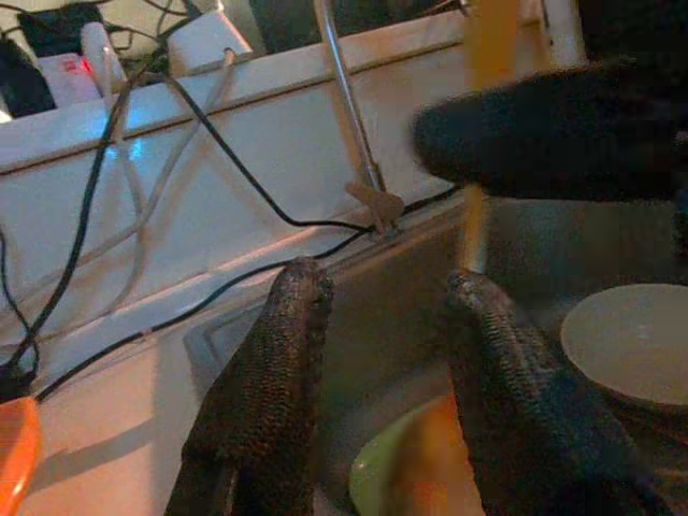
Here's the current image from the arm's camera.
How far into the scene is the point at <607, 274>, counting from the camera? Roughly 520 millimeters
Find the depth of the point at <409, 194>. Roughly 603 millimeters
Where along the depth axis is the point at <180, 215>, counting from the camera? Roughly 472 millimeters
If I drew a straight line from the point at <256, 66> to the point at <607, 274>, how long would it be? Roughly 475 millimeters
